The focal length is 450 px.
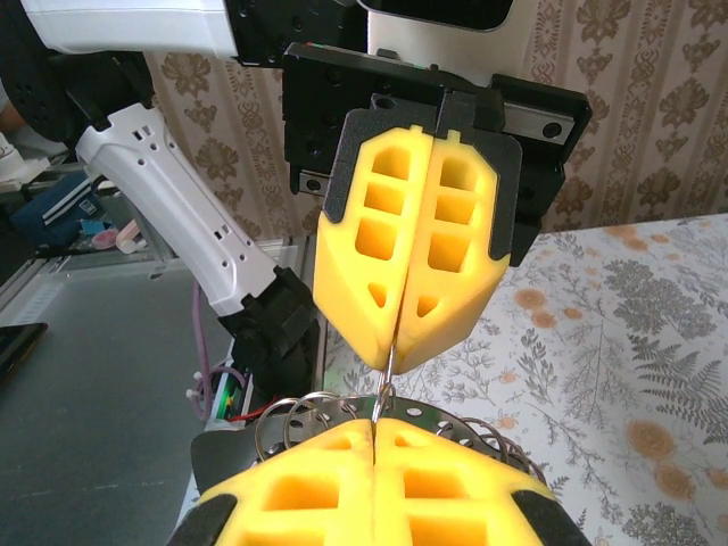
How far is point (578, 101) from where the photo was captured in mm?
146

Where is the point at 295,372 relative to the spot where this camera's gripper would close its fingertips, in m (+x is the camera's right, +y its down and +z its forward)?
(-0.079, 0.072, 0.384)

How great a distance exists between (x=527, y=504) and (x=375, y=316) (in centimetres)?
5.4

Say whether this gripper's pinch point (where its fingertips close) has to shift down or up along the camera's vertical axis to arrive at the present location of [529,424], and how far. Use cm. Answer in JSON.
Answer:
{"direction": "down", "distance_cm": 11.8}

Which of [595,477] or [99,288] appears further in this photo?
[99,288]

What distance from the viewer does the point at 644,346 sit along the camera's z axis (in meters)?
0.504

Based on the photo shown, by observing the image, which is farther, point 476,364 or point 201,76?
point 201,76

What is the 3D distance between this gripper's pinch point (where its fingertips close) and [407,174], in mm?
72

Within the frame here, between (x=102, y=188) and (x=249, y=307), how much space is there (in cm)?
57.1

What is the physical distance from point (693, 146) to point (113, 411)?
0.911 metres

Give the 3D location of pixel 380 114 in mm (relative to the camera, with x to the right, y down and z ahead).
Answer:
(4, -47, 131)

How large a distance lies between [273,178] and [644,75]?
1.862 feet

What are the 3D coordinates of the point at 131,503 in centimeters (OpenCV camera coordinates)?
(-23.3, 22.8, 43.3)

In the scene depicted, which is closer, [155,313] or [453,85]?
[453,85]

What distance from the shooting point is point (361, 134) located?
0.413 ft

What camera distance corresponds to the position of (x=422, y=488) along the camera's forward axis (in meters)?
0.072

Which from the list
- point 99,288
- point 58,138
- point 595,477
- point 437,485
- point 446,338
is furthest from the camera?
point 99,288

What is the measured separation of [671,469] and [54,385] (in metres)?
0.705

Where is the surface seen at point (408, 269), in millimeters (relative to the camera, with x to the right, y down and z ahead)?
(10, -1, 111)

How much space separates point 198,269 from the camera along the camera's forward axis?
40.8 cm

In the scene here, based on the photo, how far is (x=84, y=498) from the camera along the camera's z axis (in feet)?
1.450

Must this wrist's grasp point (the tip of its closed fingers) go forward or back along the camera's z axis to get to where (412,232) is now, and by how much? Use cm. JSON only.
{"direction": "forward", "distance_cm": 2.1}

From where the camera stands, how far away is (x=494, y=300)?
594 mm

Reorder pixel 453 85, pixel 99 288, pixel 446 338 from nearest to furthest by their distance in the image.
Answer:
pixel 446 338
pixel 453 85
pixel 99 288

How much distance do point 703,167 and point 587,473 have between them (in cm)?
58.8

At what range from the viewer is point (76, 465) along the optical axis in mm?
472

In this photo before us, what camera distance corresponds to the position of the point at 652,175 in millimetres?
723
